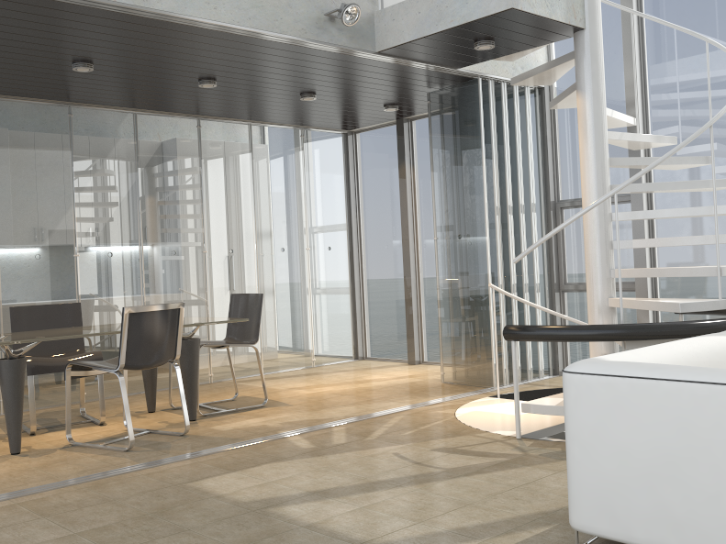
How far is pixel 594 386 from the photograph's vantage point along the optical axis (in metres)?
2.95

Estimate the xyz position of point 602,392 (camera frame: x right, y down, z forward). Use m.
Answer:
(0.86, 0.43, 2.92)

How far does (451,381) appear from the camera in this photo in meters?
7.39

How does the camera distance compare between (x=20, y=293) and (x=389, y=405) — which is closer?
(x=389, y=405)

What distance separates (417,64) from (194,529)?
13.6ft

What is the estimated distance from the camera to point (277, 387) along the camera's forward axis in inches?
303

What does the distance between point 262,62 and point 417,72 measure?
1357mm

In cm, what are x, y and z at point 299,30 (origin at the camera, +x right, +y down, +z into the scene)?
(-44, -166, 556)

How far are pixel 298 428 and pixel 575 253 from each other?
327cm

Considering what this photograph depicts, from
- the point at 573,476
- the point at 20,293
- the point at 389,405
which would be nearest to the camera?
the point at 573,476

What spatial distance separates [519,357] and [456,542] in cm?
411

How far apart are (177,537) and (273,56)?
3.73 metres

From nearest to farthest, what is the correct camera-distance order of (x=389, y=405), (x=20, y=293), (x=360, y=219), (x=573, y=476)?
(x=573, y=476), (x=389, y=405), (x=20, y=293), (x=360, y=219)

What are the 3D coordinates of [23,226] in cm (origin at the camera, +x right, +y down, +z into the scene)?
(-293, -40, 698)

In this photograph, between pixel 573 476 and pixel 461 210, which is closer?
pixel 573 476

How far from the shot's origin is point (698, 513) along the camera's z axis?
2686mm

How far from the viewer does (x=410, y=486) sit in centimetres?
407

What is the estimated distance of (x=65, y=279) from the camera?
283 inches

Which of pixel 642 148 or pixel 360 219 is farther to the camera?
pixel 360 219

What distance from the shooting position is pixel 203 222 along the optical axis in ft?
26.8

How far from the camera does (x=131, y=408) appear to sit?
22.5 feet

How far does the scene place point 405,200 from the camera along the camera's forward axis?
8.89 meters

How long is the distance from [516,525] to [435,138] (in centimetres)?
459
